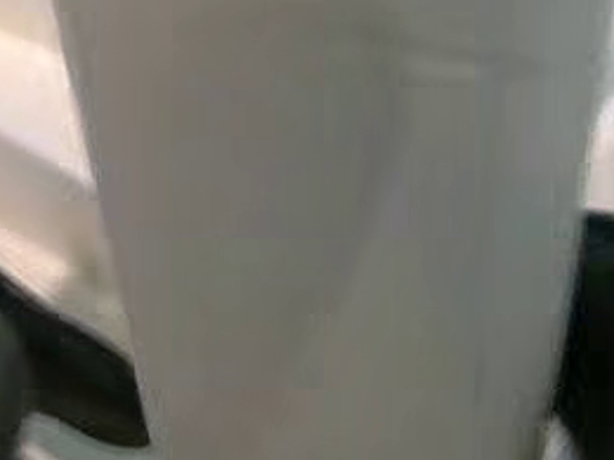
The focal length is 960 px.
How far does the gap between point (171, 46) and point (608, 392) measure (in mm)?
43

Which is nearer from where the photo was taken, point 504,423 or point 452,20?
point 452,20

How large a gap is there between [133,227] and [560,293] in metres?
0.04

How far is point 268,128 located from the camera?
0.203ft

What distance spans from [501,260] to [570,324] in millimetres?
16

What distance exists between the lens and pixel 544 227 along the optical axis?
0.07m

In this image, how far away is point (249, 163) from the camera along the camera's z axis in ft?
0.21

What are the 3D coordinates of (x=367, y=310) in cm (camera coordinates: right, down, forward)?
(0.4, 0.6, 6.9)

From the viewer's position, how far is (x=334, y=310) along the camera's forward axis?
6.9 cm

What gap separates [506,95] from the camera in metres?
0.06

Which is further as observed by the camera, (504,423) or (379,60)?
(504,423)

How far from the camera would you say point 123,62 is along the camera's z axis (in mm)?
62

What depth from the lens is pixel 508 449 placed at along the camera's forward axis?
8.3 centimetres

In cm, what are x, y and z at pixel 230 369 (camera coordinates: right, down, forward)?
(-0.6, 1.1, 7.3)

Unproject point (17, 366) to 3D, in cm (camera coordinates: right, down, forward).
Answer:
(-2.6, 1.3, 8.5)

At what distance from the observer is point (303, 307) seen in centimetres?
6.9

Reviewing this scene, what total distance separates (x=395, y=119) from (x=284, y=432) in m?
0.03

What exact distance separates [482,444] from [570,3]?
36mm

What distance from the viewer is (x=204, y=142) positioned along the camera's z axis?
63mm

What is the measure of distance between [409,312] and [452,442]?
1.4cm
